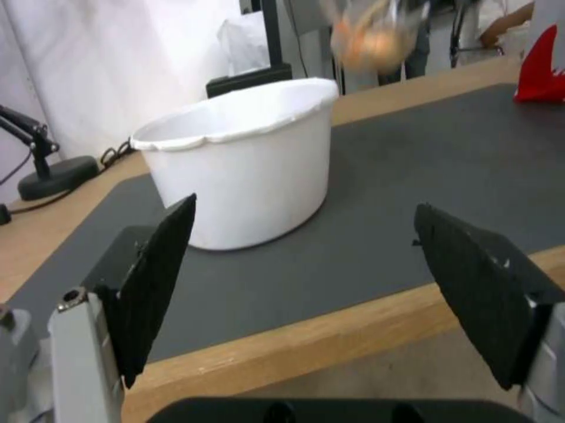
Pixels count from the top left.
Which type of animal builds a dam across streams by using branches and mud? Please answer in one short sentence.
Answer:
Beavers build dams across streams by using branches and mud.
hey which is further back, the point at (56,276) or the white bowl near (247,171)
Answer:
The point at (56,276).
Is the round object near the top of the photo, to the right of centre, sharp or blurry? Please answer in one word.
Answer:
Blurry
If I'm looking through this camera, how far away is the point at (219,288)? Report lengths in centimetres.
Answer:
Approx. 23.9 cm.
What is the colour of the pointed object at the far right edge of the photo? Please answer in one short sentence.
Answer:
The pointed object is red.
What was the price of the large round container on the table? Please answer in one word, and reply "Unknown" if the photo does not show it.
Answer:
Unknown
